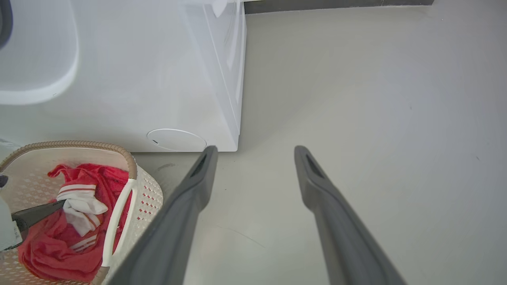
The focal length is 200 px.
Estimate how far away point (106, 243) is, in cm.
25.0
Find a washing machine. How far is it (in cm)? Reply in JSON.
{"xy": [158, 79], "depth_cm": 24.4}
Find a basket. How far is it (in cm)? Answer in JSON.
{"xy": [131, 162], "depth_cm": 31.8}
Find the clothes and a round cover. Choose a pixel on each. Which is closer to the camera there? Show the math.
Clothes: at (47, 241), depth ≈ 29.3 cm
Round cover: at (176, 139), depth ≈ 39.7 cm
Compare the depths: 29.3 < 39.7
Closer to the camera: clothes
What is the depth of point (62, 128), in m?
0.36
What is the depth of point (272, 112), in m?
0.53
